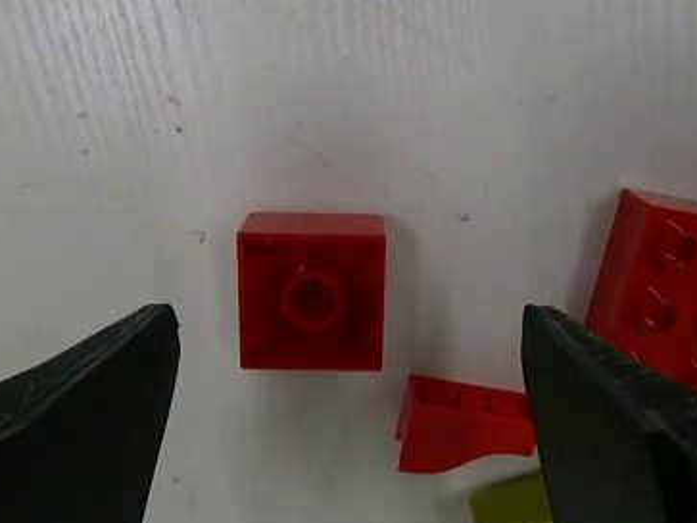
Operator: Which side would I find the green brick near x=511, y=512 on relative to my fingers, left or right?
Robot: right
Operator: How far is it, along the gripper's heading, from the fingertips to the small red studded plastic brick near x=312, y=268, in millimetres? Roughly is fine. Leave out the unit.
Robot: 16
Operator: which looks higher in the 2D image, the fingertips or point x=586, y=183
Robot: point x=586, y=183
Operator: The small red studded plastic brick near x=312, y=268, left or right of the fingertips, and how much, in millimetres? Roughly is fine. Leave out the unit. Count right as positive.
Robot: -8
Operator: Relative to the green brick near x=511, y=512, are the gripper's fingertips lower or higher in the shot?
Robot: higher
